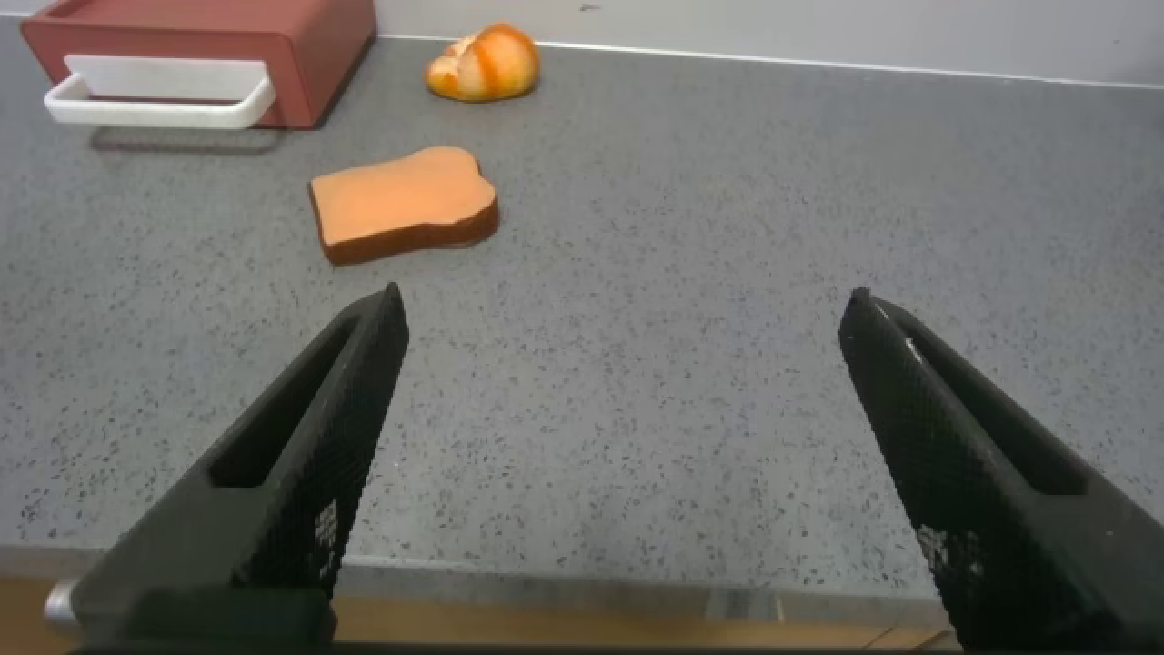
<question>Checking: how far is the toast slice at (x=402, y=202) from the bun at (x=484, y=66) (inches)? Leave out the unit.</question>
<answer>7.8</answer>
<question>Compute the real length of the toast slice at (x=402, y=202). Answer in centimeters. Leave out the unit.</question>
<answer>11.6</answer>
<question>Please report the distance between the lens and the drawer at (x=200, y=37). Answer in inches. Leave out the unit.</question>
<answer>17.1</answer>
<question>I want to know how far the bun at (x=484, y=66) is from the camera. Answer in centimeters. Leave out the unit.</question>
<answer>52.0</answer>
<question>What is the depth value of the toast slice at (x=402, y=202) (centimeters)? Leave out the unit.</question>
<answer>39.3</answer>
